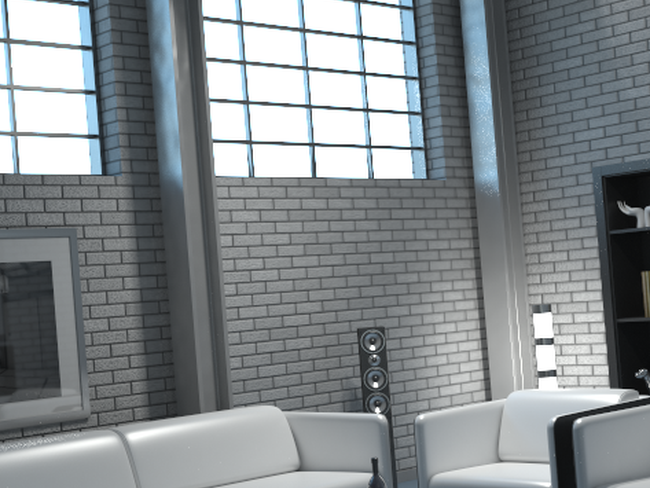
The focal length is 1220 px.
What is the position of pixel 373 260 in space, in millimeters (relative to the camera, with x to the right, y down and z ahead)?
(309, 110, 8055)

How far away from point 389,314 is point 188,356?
1940 mm

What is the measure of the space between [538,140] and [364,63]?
134 centimetres

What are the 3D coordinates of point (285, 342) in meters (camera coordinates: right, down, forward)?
(-0.24, 0.60, 7.42)

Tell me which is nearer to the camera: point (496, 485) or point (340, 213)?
point (496, 485)

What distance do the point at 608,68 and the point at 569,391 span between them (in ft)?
9.95

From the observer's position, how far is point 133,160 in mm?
6725

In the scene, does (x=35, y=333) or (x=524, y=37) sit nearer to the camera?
(x=35, y=333)

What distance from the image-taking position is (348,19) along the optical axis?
8379 mm

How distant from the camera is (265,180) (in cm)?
743

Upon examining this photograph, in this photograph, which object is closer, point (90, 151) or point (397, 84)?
point (90, 151)

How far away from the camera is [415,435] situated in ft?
19.0

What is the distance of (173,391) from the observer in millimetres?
6776

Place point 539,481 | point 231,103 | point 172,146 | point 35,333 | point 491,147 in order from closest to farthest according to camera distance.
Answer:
point 539,481, point 35,333, point 172,146, point 231,103, point 491,147

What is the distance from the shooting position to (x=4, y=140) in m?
6.36

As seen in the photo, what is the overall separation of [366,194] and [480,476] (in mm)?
2845

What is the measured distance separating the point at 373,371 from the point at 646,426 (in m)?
2.15

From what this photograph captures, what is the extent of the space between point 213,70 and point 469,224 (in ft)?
7.70

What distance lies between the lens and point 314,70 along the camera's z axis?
8100 mm

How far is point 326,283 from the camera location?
7726 mm

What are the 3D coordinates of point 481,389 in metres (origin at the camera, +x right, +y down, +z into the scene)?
(1.10, 1.03, 8.75)

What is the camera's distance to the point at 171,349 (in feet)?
22.3

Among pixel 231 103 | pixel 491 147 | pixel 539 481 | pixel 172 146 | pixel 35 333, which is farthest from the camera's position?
pixel 491 147
